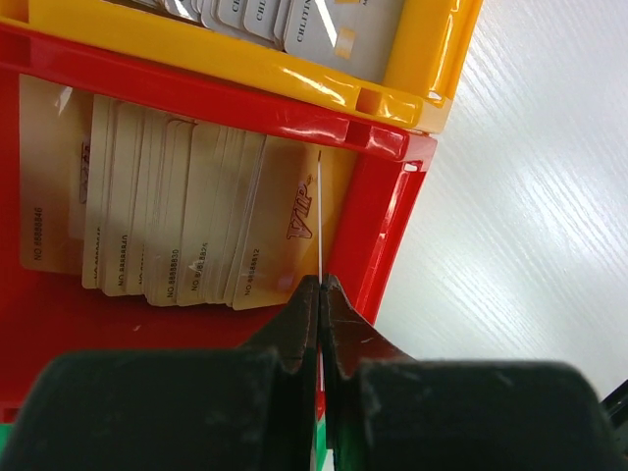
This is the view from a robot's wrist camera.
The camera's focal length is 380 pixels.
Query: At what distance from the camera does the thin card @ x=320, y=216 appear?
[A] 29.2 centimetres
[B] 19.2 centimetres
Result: B
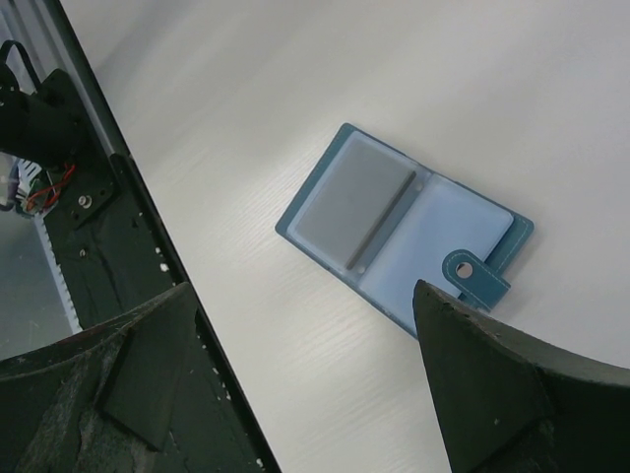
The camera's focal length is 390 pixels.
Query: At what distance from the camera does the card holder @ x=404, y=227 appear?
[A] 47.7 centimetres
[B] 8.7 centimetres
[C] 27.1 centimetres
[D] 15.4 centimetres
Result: C
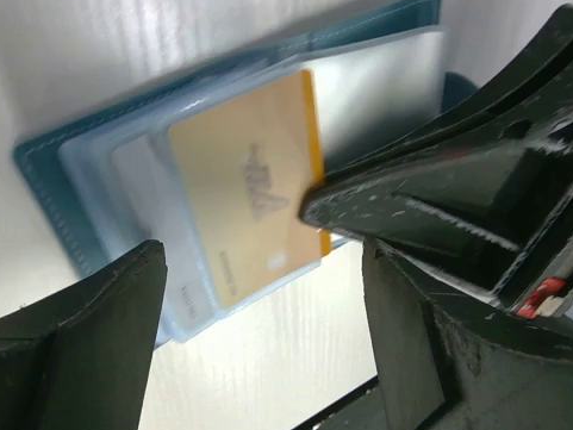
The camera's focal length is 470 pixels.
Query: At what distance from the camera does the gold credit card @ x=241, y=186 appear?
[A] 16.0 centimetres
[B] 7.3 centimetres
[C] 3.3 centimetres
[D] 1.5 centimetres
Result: A
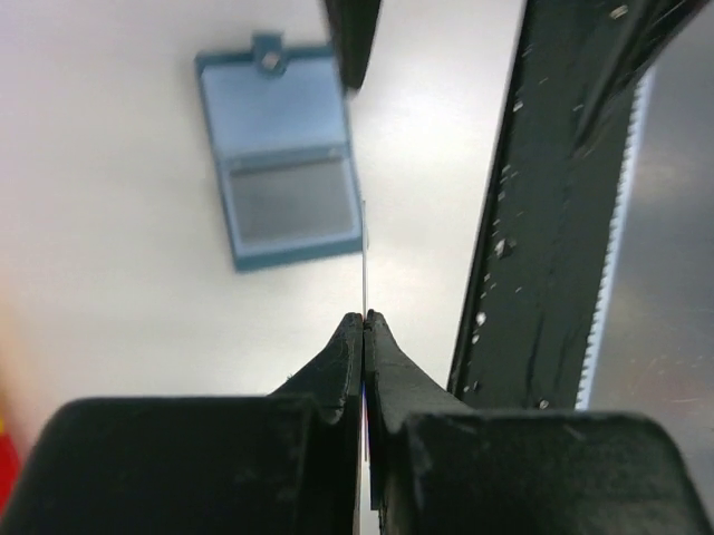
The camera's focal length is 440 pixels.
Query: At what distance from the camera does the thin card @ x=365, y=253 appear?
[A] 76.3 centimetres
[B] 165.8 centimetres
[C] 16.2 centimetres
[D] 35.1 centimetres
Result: D
